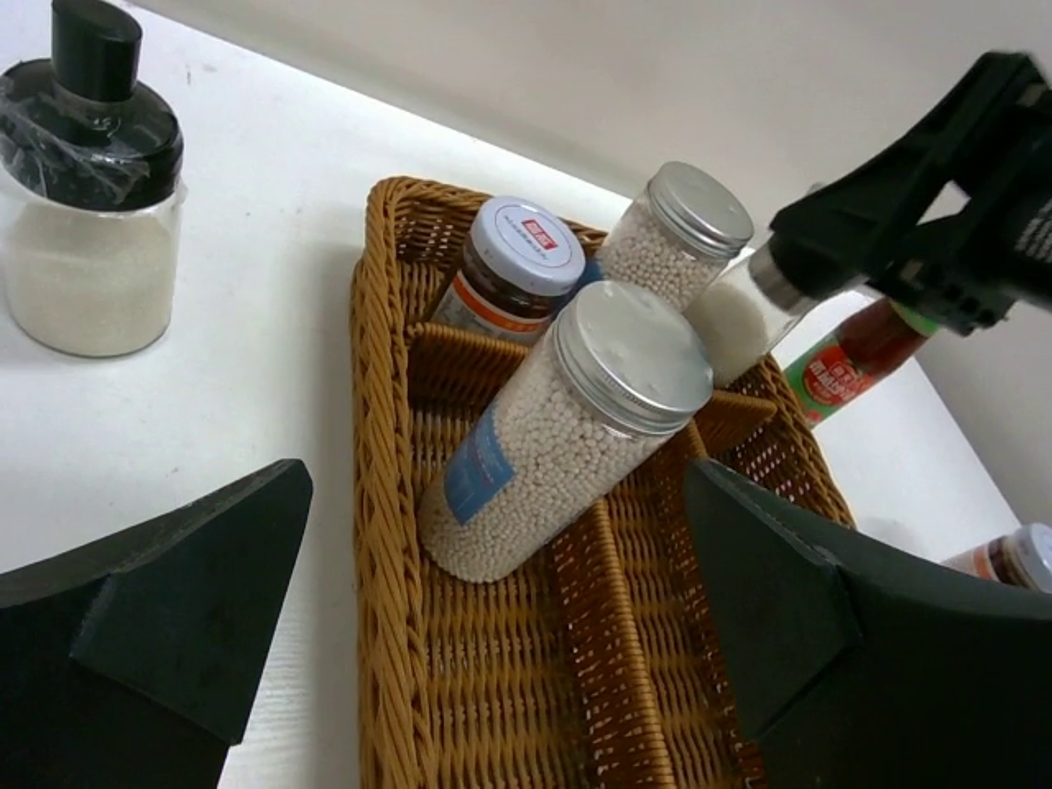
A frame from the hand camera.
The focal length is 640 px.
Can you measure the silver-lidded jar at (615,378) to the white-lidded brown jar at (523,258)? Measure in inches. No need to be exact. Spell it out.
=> Five inches.
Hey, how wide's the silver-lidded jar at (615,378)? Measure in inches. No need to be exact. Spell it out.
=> Two inches.
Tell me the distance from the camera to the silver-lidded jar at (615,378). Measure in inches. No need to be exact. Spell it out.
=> Eight inches.
